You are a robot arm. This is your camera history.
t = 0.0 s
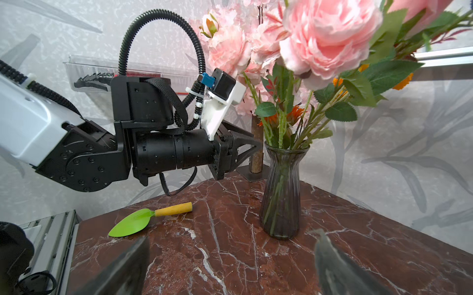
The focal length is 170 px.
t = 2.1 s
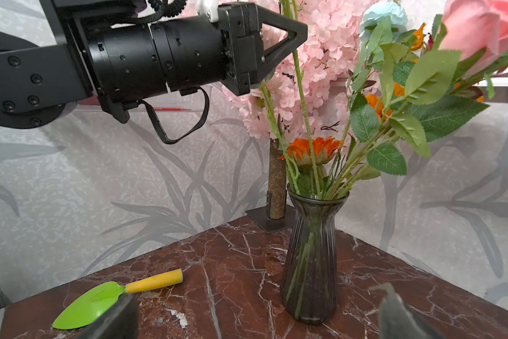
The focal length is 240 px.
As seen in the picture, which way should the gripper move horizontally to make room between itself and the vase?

left

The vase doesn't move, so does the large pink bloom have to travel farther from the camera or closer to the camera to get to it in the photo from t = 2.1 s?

farther

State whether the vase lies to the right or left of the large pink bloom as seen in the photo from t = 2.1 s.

left

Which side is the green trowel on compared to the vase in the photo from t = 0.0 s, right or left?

left

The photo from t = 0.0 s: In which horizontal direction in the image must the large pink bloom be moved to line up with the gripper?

left

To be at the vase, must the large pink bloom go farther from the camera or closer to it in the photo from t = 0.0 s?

farther

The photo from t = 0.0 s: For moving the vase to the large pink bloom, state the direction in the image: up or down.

up

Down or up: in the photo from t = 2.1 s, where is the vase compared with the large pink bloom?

down

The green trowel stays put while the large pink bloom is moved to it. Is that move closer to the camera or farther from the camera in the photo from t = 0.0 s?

farther

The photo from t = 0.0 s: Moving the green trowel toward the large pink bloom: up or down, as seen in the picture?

up

